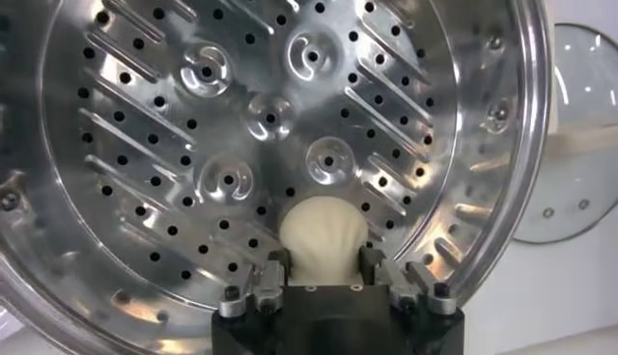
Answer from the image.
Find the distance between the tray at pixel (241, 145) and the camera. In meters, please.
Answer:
0.220
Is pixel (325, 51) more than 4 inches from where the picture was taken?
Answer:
Yes
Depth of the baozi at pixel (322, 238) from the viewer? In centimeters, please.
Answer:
21.7
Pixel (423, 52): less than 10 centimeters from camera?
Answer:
No
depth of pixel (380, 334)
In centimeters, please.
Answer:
12.9
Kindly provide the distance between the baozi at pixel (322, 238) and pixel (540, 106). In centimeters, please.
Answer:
14.8
